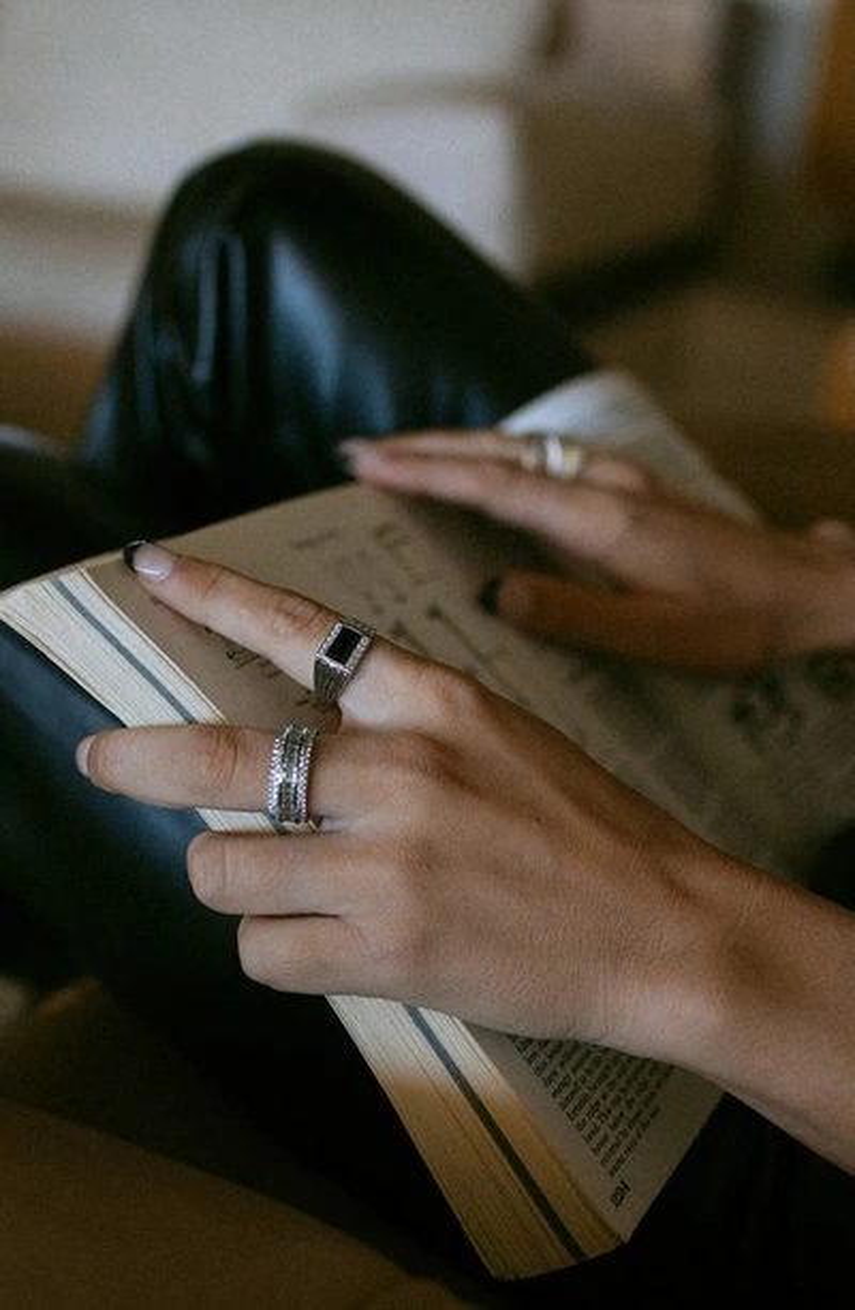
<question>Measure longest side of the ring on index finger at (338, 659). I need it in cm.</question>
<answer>2.0 centimetres</answer>
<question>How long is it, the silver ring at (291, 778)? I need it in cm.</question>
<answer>2.1 centimetres</answer>
